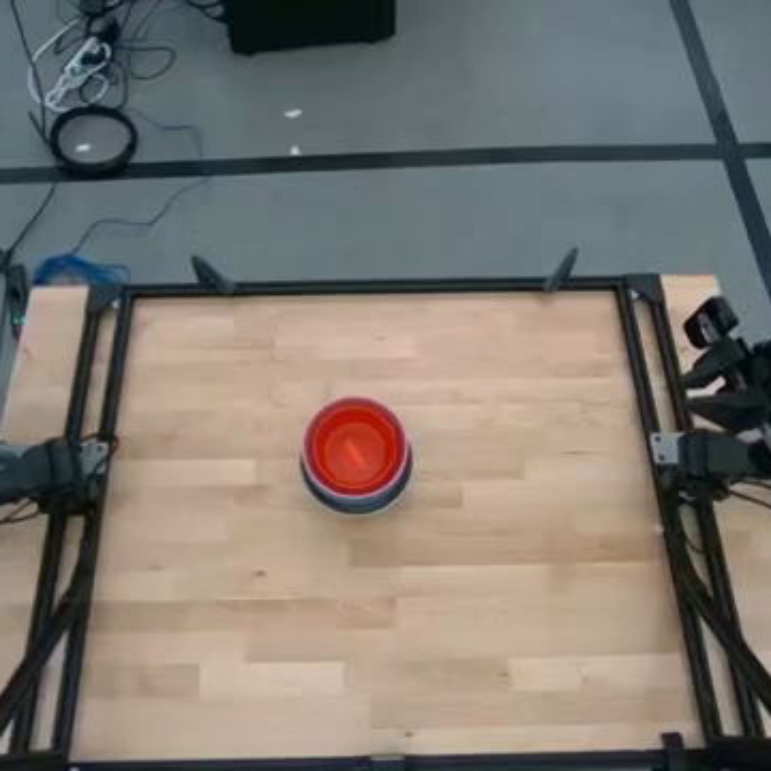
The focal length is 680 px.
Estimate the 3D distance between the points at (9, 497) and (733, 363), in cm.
89.2
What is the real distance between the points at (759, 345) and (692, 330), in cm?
7.8
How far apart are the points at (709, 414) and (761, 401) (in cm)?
4.5
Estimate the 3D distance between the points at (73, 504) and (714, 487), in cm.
87.7
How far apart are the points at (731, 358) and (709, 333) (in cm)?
5.1
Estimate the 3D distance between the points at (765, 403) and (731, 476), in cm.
31.2
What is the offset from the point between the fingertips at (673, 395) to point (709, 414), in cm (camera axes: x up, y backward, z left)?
-1.9, -0.7, -3.8
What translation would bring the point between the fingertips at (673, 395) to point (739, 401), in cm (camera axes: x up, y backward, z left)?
-0.6, 0.8, -5.9
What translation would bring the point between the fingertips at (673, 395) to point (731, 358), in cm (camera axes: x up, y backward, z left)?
3.5, -0.5, -5.8
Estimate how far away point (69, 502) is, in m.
0.94
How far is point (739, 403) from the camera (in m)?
0.64
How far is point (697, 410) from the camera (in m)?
0.65
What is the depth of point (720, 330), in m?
0.69
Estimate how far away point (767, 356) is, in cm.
65.6
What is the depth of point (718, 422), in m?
0.66
